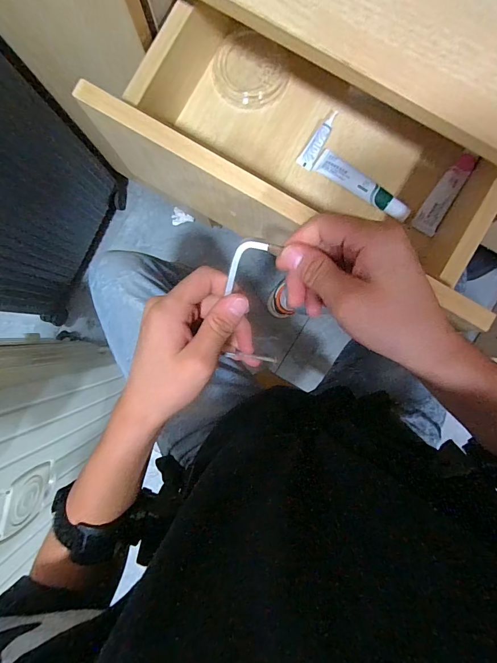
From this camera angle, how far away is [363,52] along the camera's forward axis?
0.900ft

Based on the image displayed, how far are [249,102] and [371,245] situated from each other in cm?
30.8

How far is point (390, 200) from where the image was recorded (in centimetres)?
39.7

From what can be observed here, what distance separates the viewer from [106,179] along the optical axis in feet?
2.928

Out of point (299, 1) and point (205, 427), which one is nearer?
point (299, 1)

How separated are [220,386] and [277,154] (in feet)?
1.037

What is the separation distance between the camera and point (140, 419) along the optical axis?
259 mm

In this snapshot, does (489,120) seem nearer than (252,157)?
Yes

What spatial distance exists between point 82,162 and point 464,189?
2.524ft

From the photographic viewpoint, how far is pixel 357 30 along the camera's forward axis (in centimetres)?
27.4

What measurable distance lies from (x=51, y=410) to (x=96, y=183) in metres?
0.577

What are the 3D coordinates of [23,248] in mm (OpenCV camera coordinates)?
(-484, -178, 767)

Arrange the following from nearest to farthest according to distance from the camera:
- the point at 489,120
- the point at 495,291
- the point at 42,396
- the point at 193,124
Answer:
the point at 489,120 → the point at 193,124 → the point at 42,396 → the point at 495,291

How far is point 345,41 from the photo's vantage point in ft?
0.901

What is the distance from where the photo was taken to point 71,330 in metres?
1.029

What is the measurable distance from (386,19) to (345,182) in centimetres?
14.9

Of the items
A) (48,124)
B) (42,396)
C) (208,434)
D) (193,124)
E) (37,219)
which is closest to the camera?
(193,124)

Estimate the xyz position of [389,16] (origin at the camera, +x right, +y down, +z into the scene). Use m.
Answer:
(0.108, -0.241, 0.273)

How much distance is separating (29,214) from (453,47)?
768 mm

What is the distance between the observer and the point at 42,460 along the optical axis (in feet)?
1.889

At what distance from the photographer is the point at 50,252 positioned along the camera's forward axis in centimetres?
84.6

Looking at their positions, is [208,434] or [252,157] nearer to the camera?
[252,157]

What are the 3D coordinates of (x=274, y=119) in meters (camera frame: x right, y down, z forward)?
(0.031, -0.246, 0.415)
